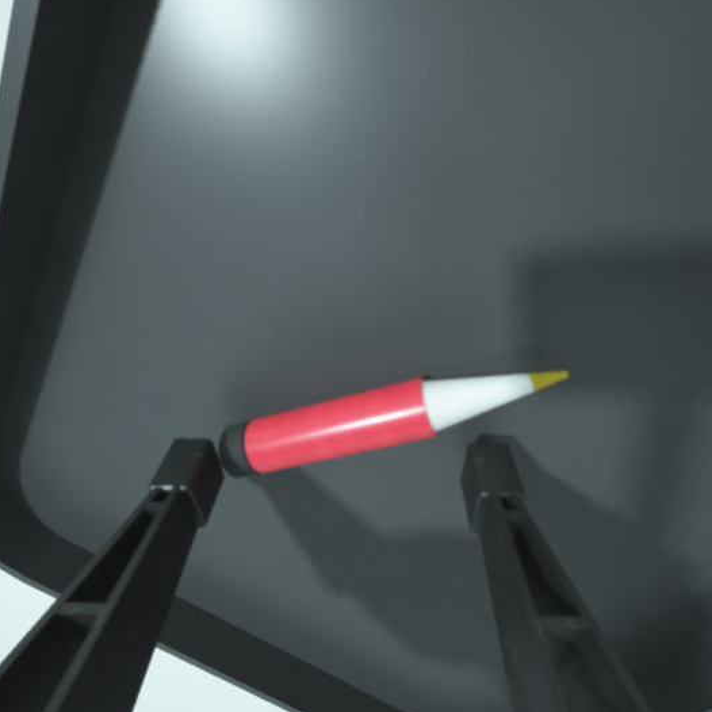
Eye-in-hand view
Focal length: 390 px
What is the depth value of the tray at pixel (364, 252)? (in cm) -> 9.5 cm
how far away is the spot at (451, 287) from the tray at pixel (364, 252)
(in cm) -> 2.3 cm
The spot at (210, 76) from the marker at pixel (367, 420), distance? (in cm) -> 8.4 cm
